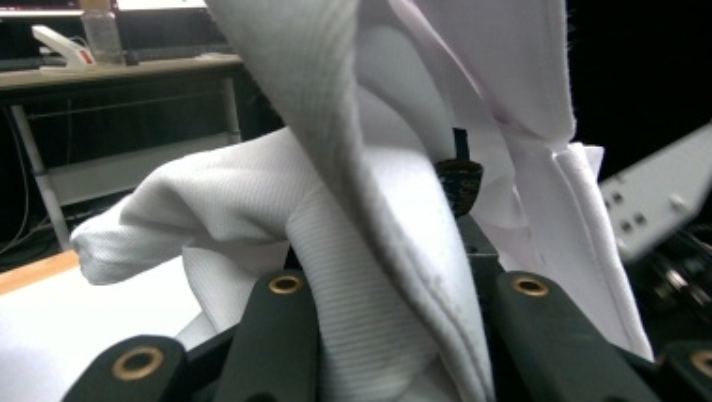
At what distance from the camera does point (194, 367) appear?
I'd estimate 6.6 cm.
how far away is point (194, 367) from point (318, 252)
My estimate is 2.8 cm.
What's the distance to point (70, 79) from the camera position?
About 92.8 cm.
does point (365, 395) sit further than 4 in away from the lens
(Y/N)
N
